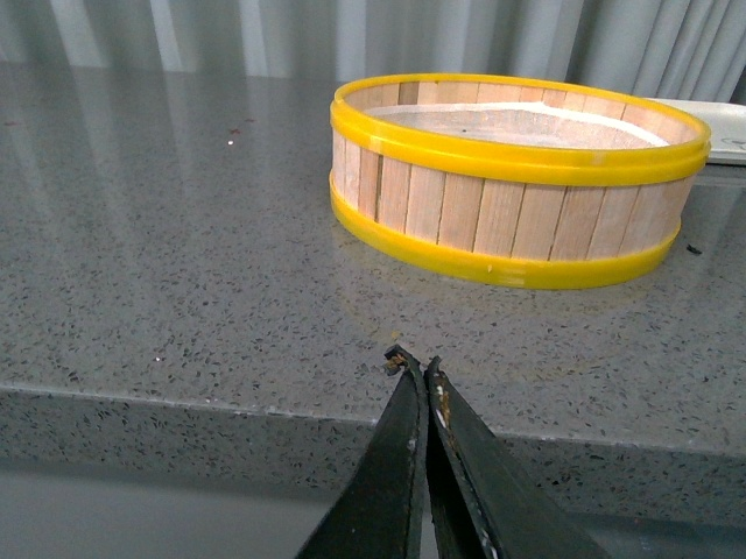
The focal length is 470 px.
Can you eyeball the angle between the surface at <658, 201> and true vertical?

0 degrees

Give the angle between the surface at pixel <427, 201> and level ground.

87 degrees

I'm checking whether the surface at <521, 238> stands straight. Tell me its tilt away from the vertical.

0 degrees

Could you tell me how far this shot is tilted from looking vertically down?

59 degrees

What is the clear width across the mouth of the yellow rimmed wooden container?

21.3 cm

